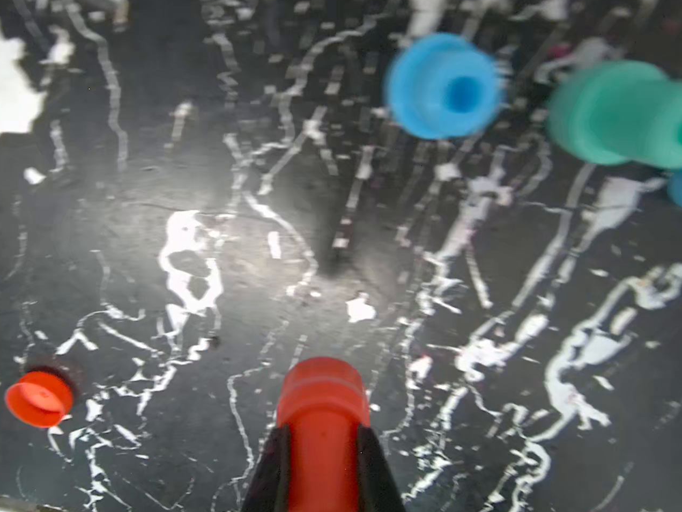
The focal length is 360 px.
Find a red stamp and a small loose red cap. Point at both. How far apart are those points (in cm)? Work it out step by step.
Red stamp: pixel (323, 416), depth ≈ 8.7 cm
Small loose red cap: pixel (38, 399), depth ≈ 17.1 cm
Gap across the image ≈ 14.0 cm
Depth gap = 17.1 - 8.7 = 8.4 cm
Straight-line distance = √(gap across the image² + depth gap²) = √(14.0² + 8.4²) = 16.3 cm
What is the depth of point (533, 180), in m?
0.127
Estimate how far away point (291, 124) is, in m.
0.122
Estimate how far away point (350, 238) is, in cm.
13.7
